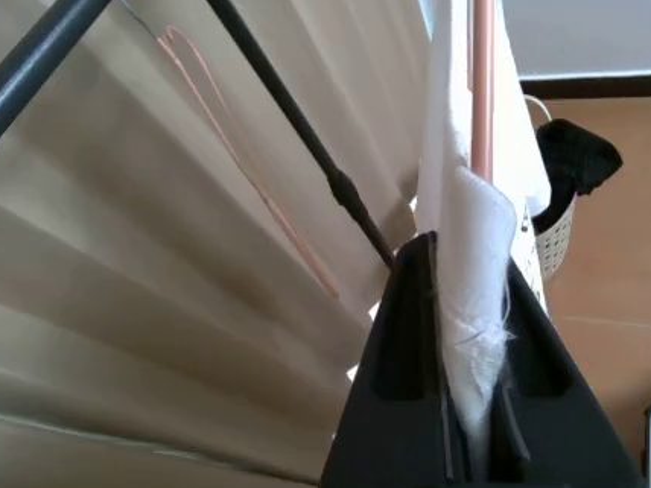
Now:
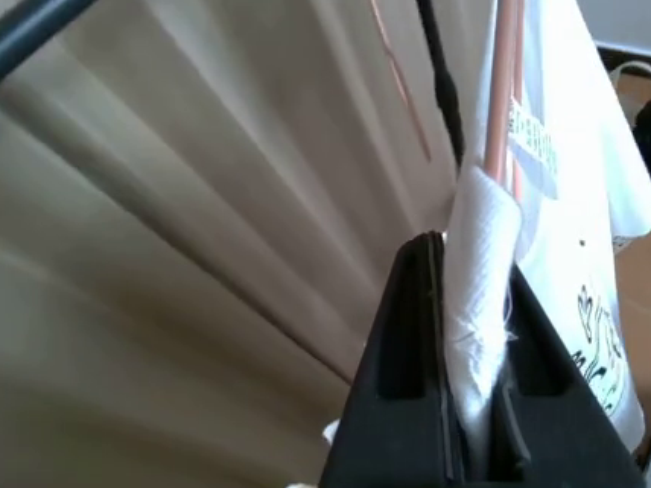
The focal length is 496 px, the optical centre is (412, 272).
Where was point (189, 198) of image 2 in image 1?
[97, 373]
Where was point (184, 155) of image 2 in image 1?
[79, 332]
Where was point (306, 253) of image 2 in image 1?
[245, 376]
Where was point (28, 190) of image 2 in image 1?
out of view
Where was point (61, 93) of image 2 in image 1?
out of view
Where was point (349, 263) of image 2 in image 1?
[294, 368]
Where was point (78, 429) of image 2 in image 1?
out of view
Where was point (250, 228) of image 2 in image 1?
[176, 377]
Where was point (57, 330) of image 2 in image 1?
out of view
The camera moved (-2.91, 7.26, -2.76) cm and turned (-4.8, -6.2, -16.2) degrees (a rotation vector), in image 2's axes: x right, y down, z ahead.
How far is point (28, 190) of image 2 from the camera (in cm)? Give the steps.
Match in image 1: out of view, so can't triangulate
Estimated depth ~ 51.9 cm
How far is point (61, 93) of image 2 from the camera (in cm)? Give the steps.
Match in image 1: out of view, so can't triangulate
Estimated depth ~ 51.4 cm
